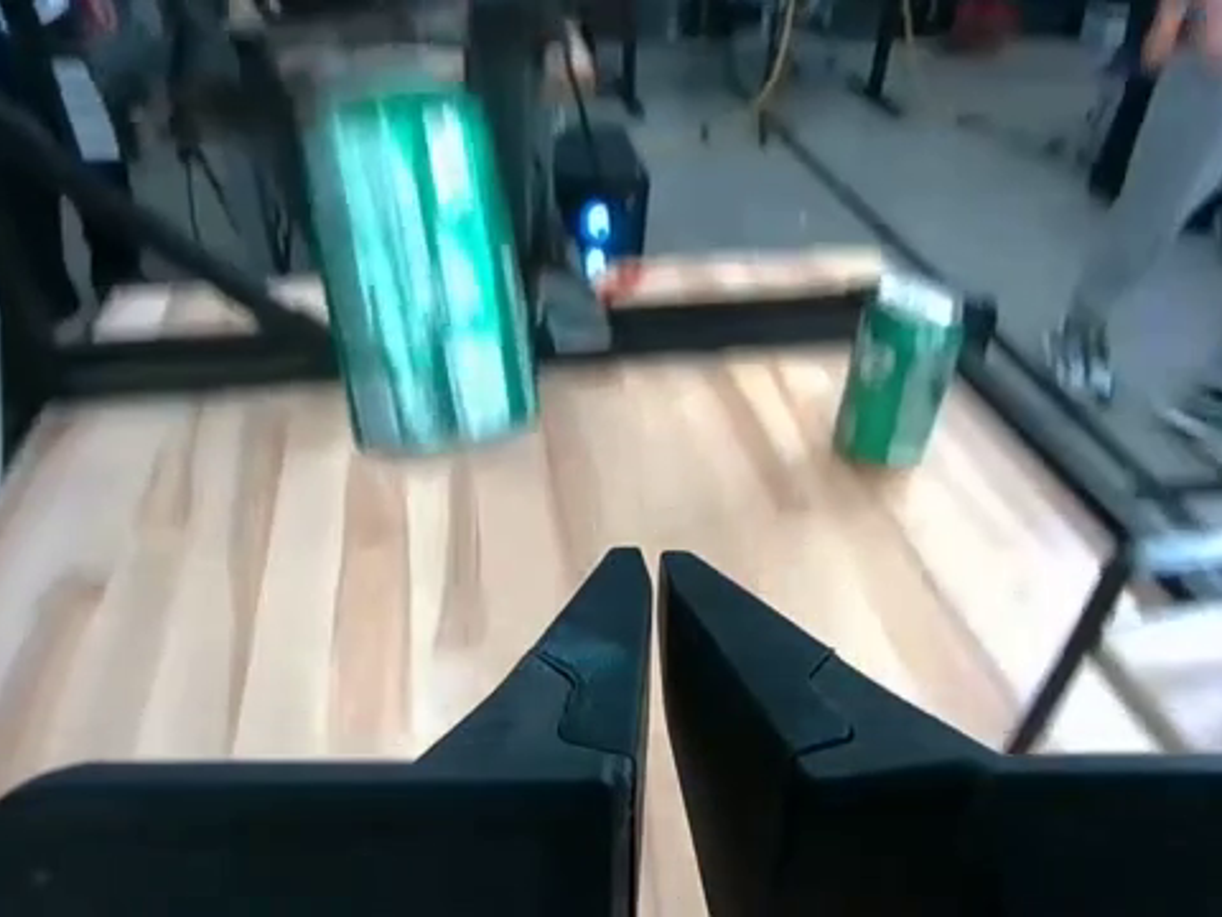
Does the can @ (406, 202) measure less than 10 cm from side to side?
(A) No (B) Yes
B
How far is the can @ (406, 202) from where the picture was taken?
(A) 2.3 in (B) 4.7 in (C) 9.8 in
C
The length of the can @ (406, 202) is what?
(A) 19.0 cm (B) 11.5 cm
B
